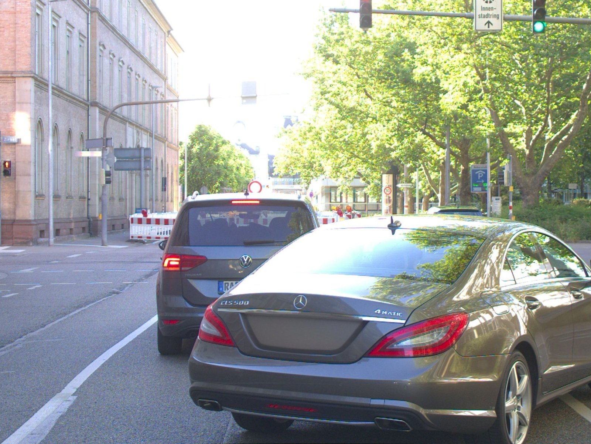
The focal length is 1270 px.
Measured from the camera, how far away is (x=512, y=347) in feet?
23.7

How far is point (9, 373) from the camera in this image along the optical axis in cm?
1172

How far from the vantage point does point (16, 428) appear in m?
8.76

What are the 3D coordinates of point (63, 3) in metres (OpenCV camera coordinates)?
(-8.85, -8.28, 48.41)

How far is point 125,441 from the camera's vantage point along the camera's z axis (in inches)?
321

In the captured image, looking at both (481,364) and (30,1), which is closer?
(481,364)

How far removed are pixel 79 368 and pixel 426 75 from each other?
179 feet

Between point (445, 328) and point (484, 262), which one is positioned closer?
point (445, 328)

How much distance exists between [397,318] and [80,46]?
156 feet

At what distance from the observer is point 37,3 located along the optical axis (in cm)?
4423

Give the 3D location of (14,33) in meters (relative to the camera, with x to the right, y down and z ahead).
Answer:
(-9.84, -6.52, 44.33)

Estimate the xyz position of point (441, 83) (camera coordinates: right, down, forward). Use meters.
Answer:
(7.49, -7.06, 64.84)

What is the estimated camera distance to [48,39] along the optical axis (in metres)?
46.5

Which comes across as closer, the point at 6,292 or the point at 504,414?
the point at 504,414

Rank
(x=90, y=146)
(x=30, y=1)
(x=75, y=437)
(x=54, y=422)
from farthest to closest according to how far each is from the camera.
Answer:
(x=90, y=146) > (x=30, y=1) > (x=54, y=422) > (x=75, y=437)

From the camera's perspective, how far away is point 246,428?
7958 millimetres

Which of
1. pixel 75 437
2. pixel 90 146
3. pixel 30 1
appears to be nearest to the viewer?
pixel 75 437

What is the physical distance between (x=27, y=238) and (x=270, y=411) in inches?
1510

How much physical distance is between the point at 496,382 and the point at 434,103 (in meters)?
59.4

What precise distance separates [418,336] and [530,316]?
0.88m

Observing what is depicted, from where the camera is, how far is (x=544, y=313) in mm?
7772

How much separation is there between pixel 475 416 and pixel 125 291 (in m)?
16.2

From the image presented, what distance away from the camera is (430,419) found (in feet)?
22.0
